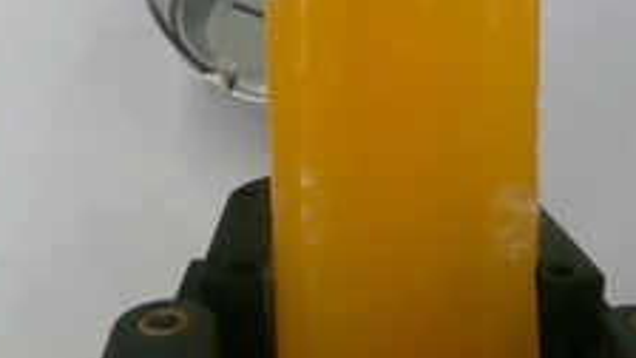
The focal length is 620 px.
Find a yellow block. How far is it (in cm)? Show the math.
Location: (404, 38)
Edge pixels: (276, 265), (532, 265)
Size in the image = 532 − 276 = 256 px
Real size ≈ 3.2 cm
Depth = focal length × real size / size in the image = 620 × 3.2 / 256 = 7.8 cm
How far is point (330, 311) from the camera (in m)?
0.075
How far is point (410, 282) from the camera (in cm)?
7.5
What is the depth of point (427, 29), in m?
0.073
